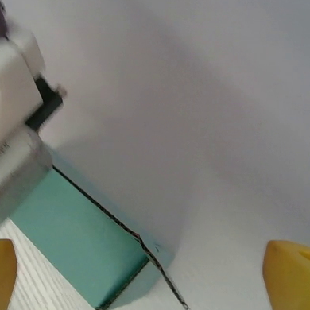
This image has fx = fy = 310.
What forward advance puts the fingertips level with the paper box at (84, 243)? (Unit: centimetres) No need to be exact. ~5 centimetres
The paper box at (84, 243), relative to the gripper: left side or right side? Left
